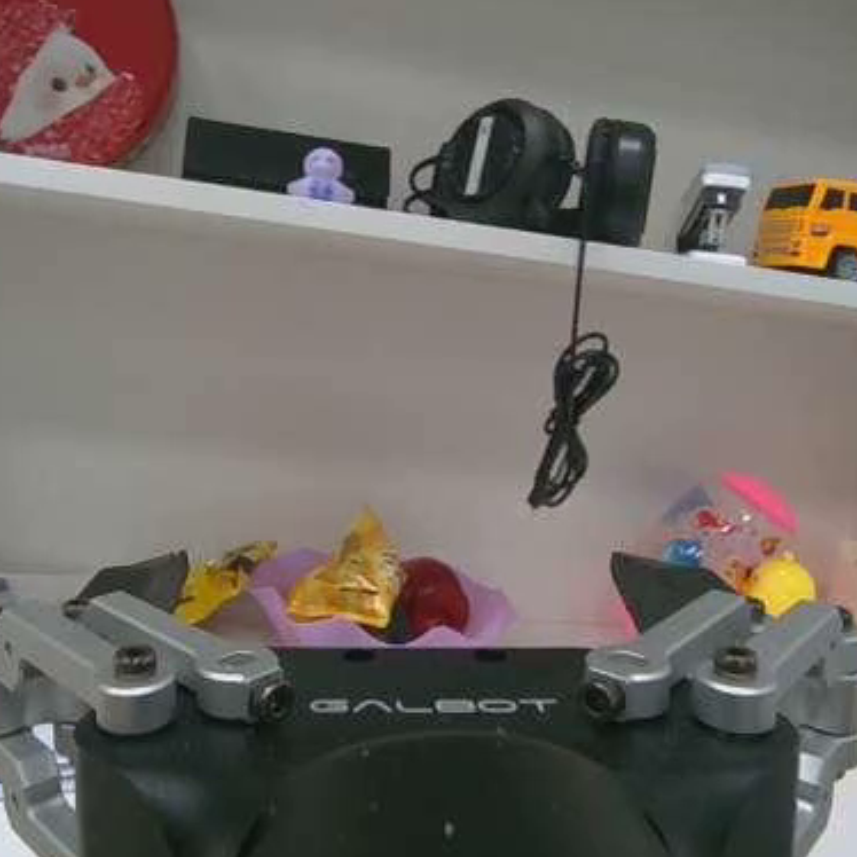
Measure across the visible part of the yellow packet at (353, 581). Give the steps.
Actual span ≈ 5.6 cm
Edges: (331, 562), (391, 615)
Span in pixels = sqrt((391 - 331)^2 + (615 - 562)^2) = 80 px
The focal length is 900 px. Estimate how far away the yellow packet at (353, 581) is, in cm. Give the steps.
Depth = focal length * actual span / span in pixels = 900 * 5.6 / 80 = 63.0 cm
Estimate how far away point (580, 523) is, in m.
0.842
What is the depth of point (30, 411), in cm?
74.0
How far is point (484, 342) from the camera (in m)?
0.809
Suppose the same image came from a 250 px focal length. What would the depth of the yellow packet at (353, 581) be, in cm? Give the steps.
Depth = focal length * actual span / span in pixels = 250 * 5.6 / 80 = 17.5 cm
